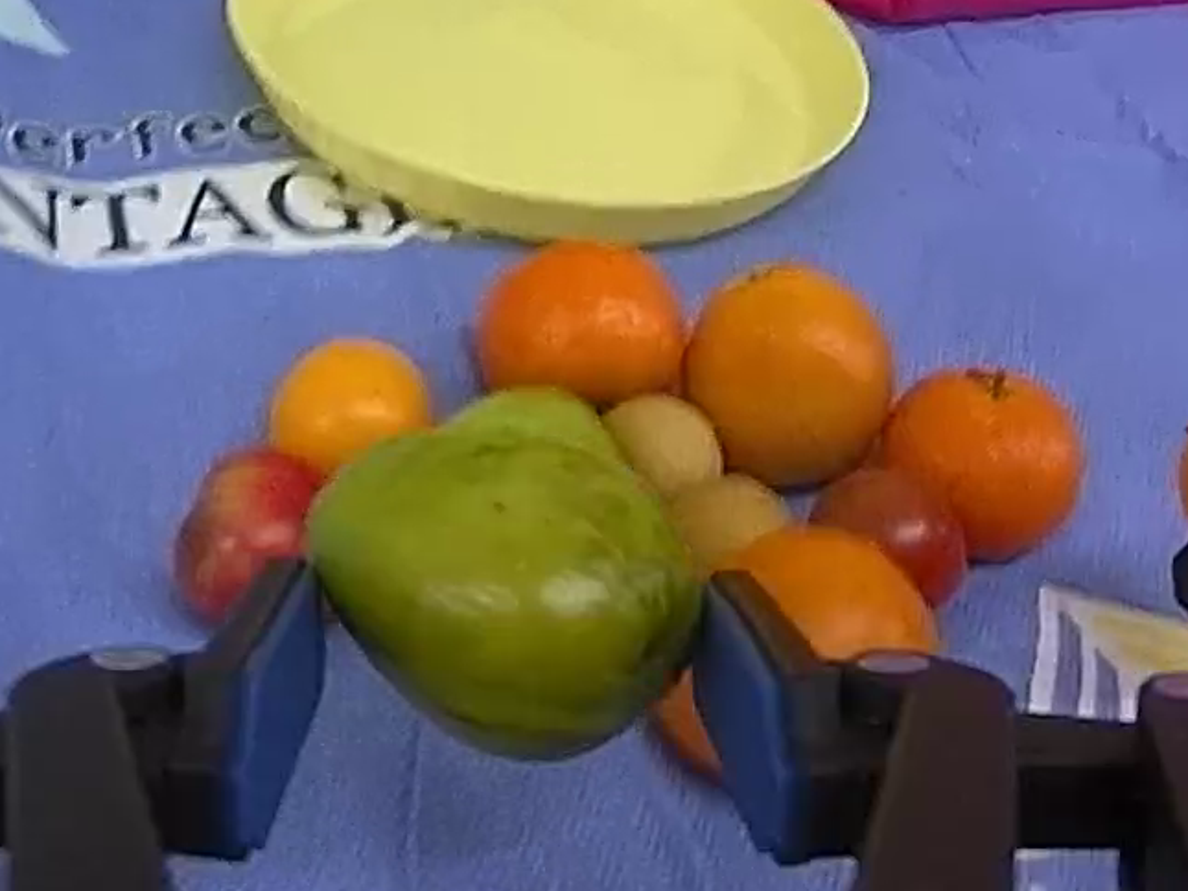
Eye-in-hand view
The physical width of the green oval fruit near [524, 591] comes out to 40 mm.
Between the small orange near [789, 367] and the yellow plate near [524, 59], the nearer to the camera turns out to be the small orange.
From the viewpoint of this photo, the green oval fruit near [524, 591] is 132 mm away.
